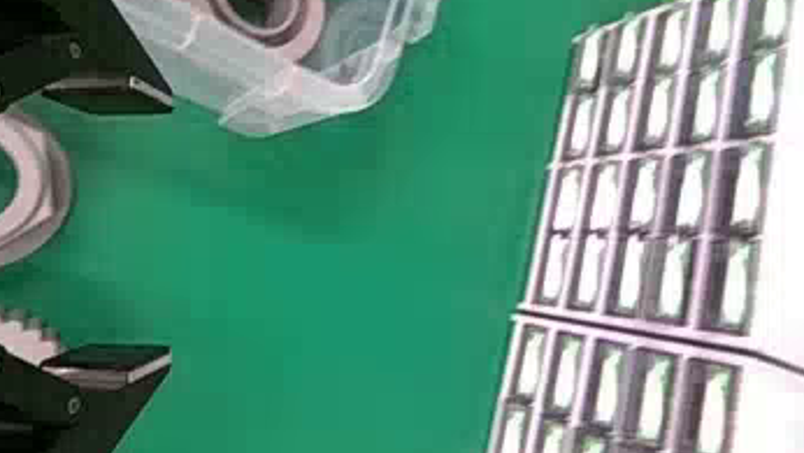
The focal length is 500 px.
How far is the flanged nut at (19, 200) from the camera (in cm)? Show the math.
Real size: about 8.1 cm
Endpoints: (19, 112), (19, 259)
Size in pixels = 259 - 112 = 147 px
Distance from the camera = focal length * real size / size in pixels = 500 * 8.1 / 147 = 27.6 cm
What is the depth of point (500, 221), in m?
0.53
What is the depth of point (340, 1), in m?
0.35
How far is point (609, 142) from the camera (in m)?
0.51
